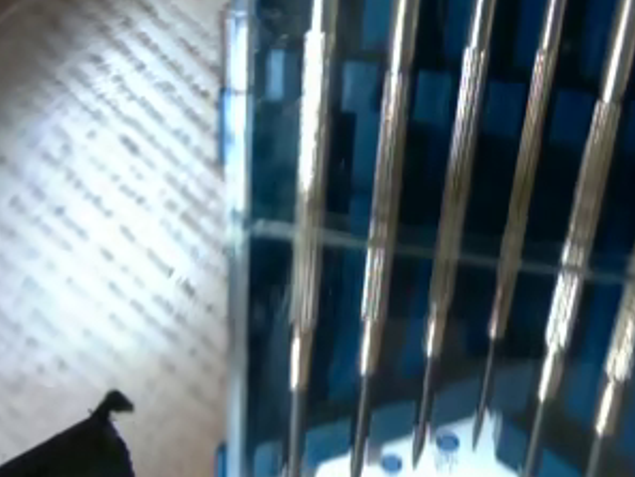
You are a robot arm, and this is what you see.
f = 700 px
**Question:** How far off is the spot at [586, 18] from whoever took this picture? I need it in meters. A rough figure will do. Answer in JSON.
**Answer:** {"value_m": 0.09}

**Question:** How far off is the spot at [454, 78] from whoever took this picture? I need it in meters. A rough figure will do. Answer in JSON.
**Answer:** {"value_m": 0.10}

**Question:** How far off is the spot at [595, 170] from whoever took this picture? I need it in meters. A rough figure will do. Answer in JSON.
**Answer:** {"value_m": 0.10}

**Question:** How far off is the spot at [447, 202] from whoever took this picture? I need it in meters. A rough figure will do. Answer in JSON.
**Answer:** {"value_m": 0.11}

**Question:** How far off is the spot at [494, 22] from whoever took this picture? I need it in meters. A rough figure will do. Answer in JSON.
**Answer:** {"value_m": 0.09}

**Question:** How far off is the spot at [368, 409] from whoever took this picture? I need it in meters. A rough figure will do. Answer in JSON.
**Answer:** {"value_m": 0.12}

